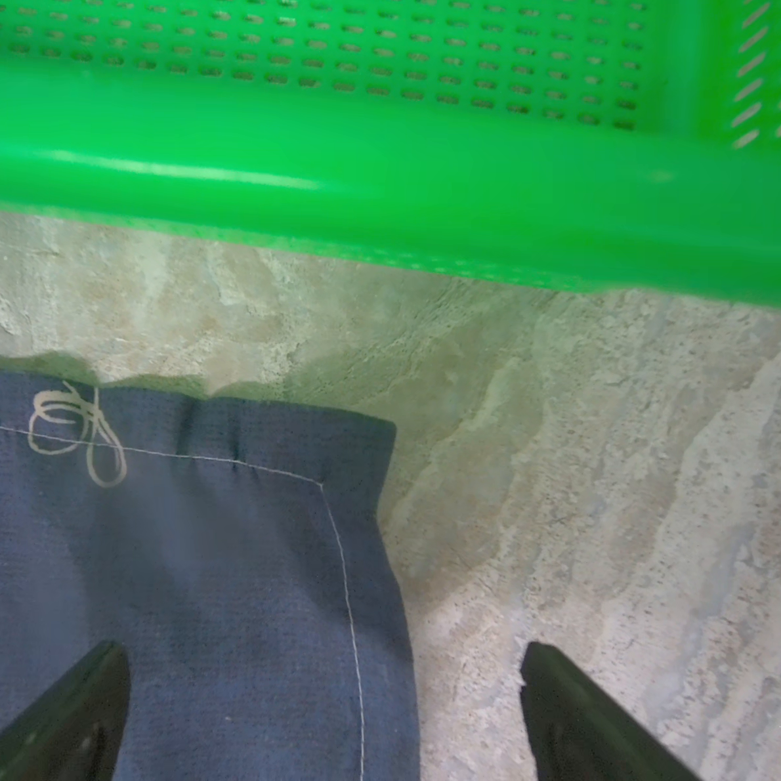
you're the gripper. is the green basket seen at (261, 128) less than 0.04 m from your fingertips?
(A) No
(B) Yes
A
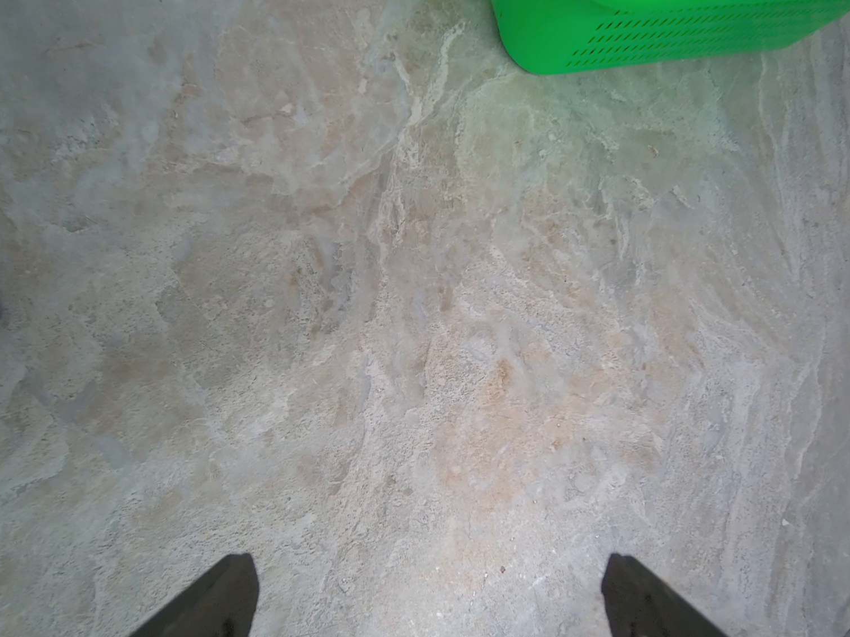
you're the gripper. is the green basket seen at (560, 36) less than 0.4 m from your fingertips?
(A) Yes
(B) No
A
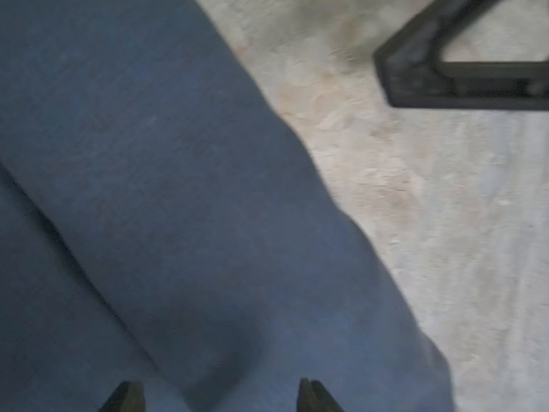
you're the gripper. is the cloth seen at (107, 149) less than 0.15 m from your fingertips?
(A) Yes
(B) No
A
